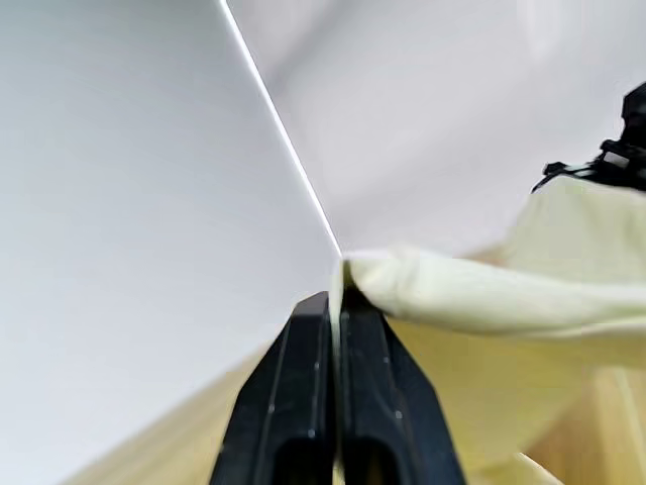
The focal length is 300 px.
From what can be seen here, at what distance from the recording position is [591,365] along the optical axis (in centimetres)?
10.3

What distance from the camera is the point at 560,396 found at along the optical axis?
0.122 meters

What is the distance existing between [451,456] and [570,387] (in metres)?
0.099

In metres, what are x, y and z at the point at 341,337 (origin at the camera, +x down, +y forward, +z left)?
(0.016, 0.065, -0.003)

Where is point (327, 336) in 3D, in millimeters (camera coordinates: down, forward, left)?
(16, 67, 0)

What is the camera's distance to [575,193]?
225 mm

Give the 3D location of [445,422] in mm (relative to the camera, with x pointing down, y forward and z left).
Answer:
(29, 56, -22)

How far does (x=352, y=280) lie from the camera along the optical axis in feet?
0.253

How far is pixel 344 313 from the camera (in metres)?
0.070

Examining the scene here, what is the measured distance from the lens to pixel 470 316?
0.233 ft

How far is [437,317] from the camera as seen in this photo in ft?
0.234

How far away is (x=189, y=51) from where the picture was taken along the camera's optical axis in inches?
33.35

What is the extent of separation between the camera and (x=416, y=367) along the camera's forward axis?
0.063m
